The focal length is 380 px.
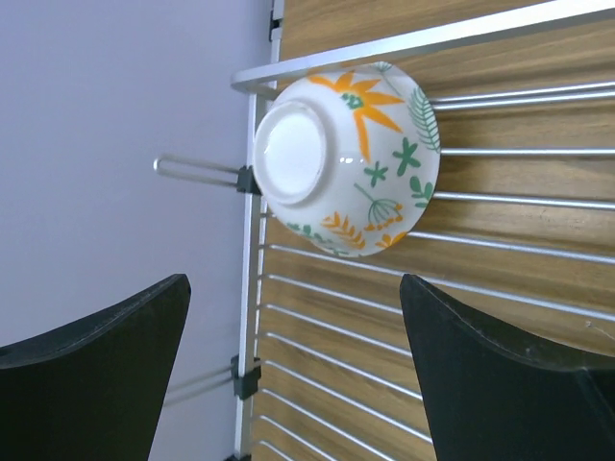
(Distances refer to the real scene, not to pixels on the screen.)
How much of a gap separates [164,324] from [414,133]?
146 millimetres

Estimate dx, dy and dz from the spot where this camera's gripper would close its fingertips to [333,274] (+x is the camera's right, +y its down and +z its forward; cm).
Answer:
(2.6, 1.3, 15.8)

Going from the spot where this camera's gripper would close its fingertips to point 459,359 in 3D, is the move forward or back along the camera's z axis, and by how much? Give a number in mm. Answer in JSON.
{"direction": "back", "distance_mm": 58}

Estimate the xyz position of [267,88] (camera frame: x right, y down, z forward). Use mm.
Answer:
(-28, -97, 250)

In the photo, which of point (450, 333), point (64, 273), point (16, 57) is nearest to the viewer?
point (450, 333)

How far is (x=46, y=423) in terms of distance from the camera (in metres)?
0.070

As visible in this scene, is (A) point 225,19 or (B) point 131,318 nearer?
(B) point 131,318

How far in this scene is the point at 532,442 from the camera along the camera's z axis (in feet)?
0.214

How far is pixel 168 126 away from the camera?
320 millimetres

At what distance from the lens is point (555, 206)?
0.205m

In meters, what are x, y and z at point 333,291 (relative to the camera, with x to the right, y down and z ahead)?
(0.019, 0.046, 0.306)

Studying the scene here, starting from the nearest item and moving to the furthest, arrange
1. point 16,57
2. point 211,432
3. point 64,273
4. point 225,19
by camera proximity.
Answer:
1. point 16,57
2. point 64,273
3. point 225,19
4. point 211,432

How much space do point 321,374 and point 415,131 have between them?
0.221m

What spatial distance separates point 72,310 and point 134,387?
22.5 centimetres

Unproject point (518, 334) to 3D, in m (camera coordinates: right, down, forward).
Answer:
(0.048, 0.023, 0.086)

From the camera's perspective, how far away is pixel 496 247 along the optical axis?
0.741ft

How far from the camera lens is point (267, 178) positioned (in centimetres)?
21.0

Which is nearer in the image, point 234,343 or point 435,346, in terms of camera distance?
point 435,346

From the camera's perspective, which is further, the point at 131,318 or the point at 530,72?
the point at 530,72

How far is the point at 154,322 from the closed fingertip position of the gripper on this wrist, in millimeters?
54

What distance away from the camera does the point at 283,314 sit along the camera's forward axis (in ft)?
1.142

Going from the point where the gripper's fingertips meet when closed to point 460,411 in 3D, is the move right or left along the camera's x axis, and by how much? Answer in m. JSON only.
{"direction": "right", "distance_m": 0.043}

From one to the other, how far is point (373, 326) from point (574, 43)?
21.3 centimetres

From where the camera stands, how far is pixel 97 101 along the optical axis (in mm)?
276

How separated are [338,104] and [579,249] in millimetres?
150

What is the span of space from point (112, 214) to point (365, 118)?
0.220m

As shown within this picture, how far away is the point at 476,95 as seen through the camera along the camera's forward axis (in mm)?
228
